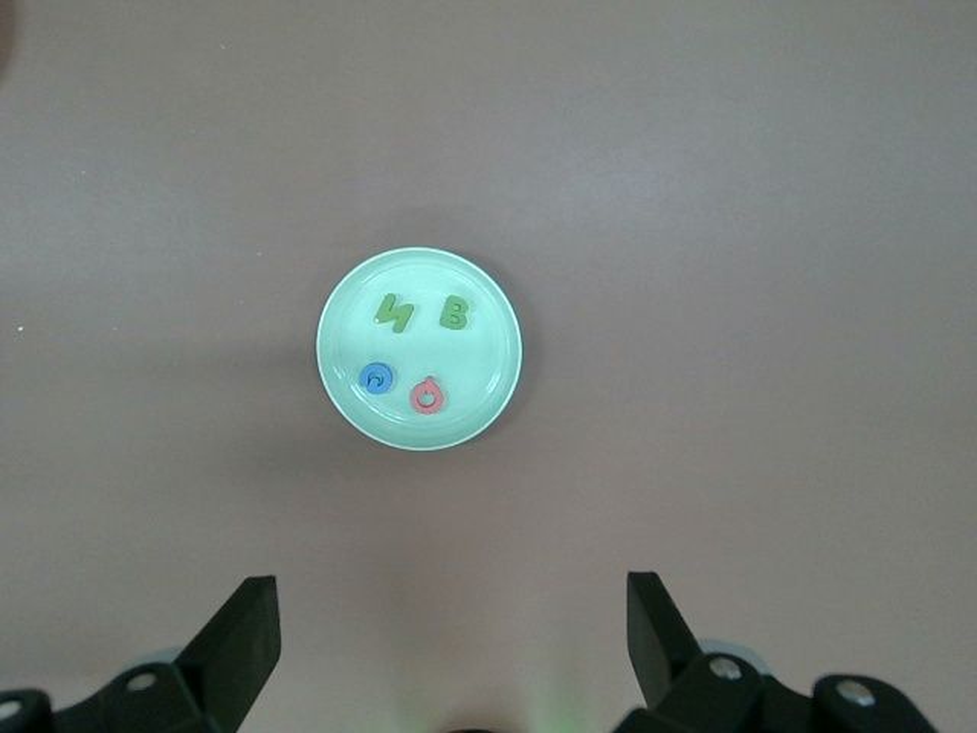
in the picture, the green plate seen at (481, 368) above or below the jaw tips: above
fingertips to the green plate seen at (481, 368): right 5 mm, then up 10 mm, then forward 432 mm
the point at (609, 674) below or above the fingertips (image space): below
